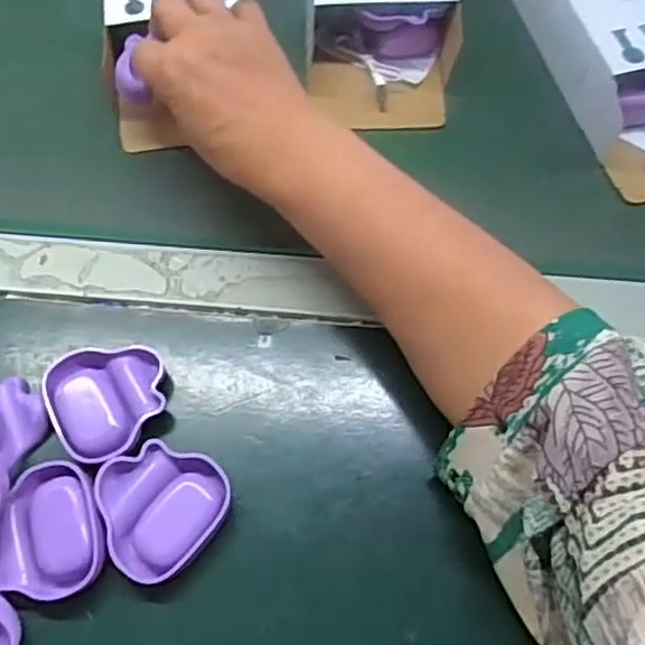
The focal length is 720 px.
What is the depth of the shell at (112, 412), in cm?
38.7
